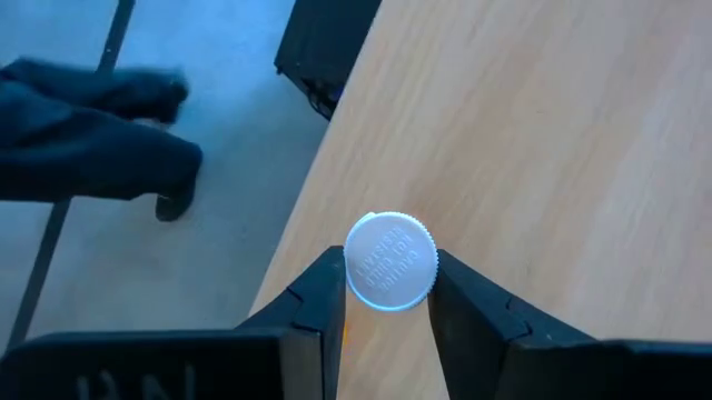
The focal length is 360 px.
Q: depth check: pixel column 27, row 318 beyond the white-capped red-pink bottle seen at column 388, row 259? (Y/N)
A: Y.
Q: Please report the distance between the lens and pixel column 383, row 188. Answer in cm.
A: 18.1 cm.
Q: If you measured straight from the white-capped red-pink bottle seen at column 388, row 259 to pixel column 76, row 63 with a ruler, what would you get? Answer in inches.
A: 71.6 in.
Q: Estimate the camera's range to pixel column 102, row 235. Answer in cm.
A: 132.5 cm.
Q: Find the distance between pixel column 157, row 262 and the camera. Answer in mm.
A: 1269 mm.
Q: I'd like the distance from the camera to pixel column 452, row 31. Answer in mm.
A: 176 mm.
